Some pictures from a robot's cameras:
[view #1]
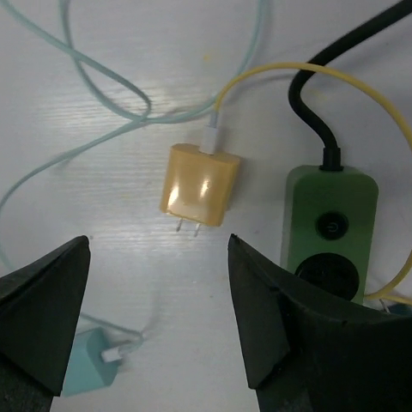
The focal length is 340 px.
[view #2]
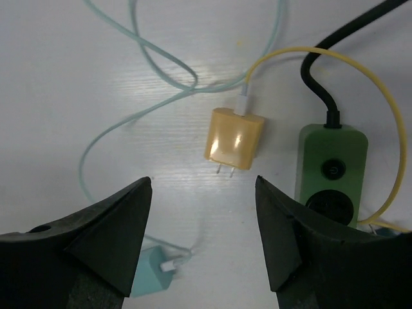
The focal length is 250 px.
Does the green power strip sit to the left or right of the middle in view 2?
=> right
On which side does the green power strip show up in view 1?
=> right
